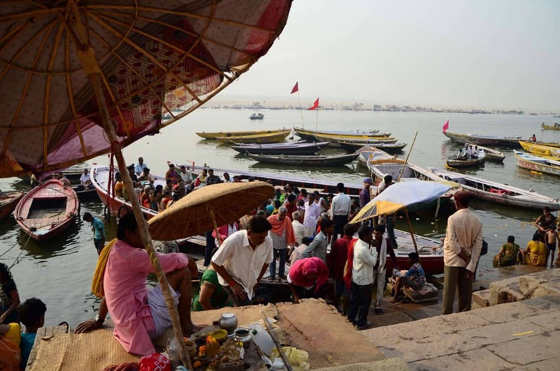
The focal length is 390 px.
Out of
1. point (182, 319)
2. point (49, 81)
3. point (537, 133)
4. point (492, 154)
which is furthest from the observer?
point (537, 133)

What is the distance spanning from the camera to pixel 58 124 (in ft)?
8.88

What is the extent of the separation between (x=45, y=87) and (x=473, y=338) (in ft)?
15.4

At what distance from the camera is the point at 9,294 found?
4907 mm

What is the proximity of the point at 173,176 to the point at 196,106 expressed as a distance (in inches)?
467

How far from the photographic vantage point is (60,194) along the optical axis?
13.6 metres

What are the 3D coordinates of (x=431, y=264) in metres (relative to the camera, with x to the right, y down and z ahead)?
(3.24, 1.70, 8.26)

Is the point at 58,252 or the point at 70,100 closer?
the point at 70,100

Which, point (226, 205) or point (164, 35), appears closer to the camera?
point (164, 35)

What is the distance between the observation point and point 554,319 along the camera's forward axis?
4.66 metres

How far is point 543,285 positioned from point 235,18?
5.68m

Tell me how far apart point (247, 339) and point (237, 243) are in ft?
4.21

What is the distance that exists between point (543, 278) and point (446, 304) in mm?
1930

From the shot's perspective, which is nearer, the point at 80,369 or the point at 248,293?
the point at 80,369

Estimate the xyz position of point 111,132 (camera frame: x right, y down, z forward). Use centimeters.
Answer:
(-103, -32, 237)

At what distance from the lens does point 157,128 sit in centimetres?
330

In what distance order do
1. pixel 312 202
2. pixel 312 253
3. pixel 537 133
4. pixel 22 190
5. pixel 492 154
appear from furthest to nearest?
pixel 537 133 → pixel 492 154 → pixel 22 190 → pixel 312 202 → pixel 312 253

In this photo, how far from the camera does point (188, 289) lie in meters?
2.96

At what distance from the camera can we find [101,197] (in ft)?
48.2

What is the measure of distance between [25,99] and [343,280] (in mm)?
4655

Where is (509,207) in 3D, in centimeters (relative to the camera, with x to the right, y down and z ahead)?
(946, 89, 1583)

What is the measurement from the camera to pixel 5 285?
16.0 ft

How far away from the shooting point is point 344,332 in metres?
3.25
